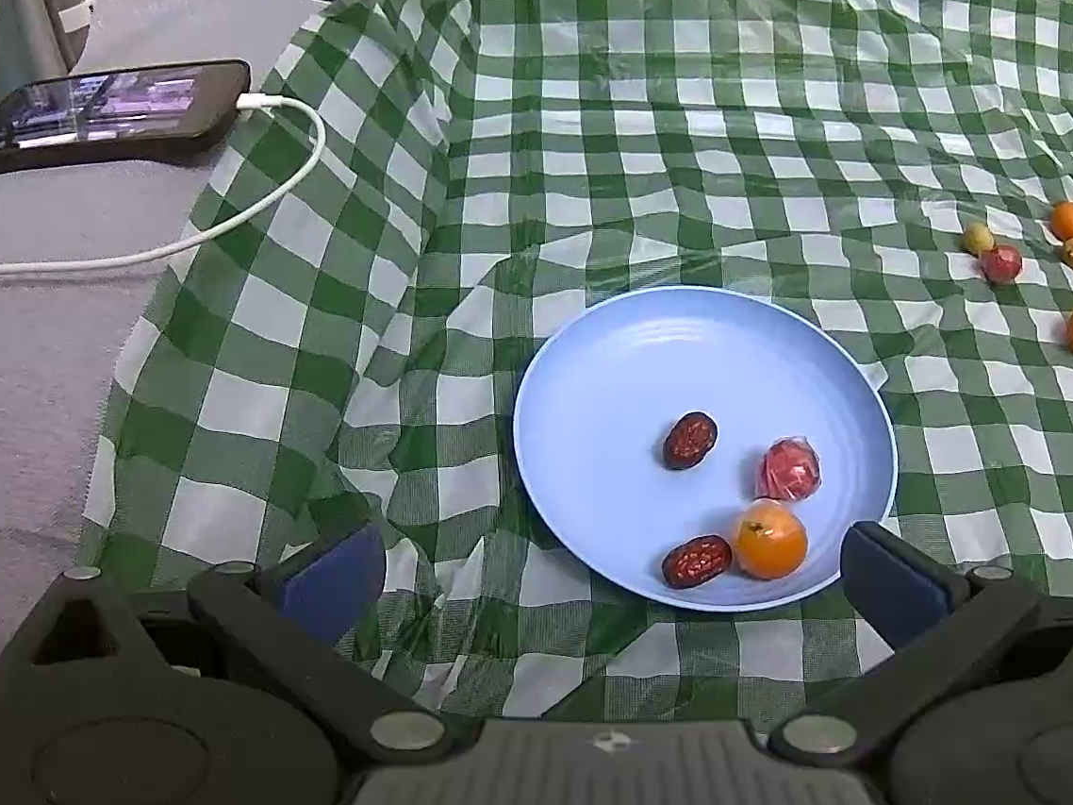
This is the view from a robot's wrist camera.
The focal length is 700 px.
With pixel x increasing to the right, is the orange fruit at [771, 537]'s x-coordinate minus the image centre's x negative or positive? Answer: positive
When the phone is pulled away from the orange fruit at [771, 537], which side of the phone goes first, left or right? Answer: left
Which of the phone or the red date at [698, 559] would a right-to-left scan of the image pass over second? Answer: the phone
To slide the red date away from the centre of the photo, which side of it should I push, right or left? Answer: left
